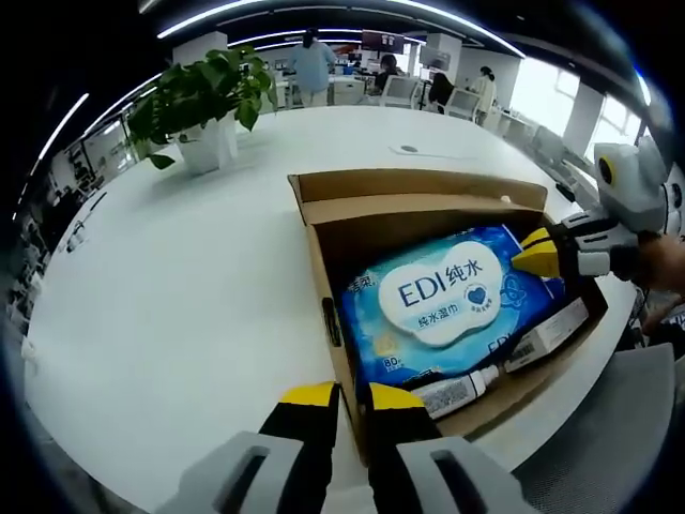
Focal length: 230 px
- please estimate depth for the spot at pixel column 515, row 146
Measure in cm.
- 292.5cm or so.
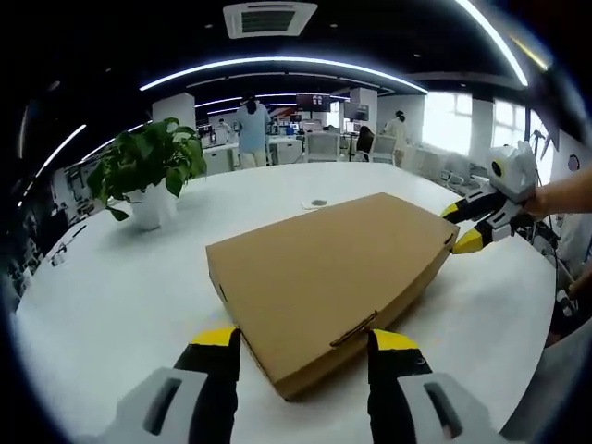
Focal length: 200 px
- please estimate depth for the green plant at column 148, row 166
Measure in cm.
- 30.9cm or so.
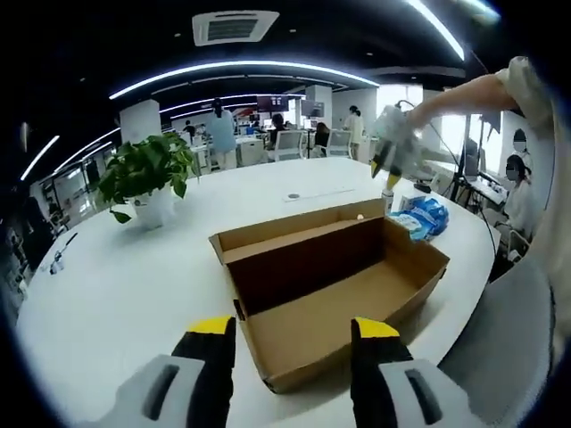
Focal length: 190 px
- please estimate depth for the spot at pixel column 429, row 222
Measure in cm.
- 41.2cm or so.
